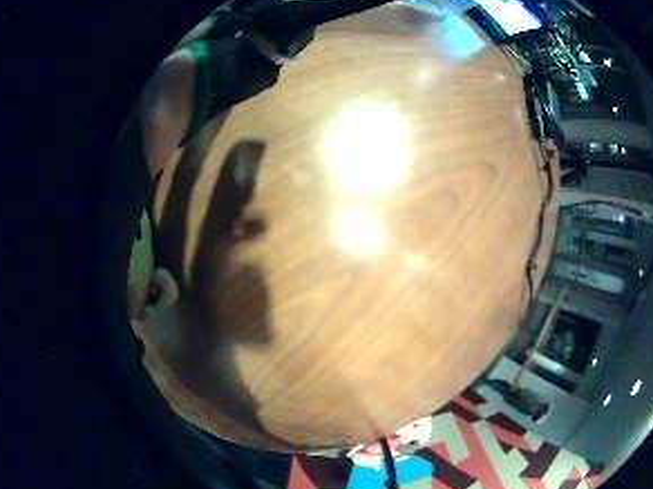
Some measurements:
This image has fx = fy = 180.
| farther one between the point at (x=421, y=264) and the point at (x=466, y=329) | The point at (x=466, y=329). |
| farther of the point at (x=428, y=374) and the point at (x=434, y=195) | The point at (x=428, y=374). |
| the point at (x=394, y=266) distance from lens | 9.2 centimetres. |
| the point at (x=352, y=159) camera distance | 8.1 centimetres. |
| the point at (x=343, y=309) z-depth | 9.0 centimetres. |
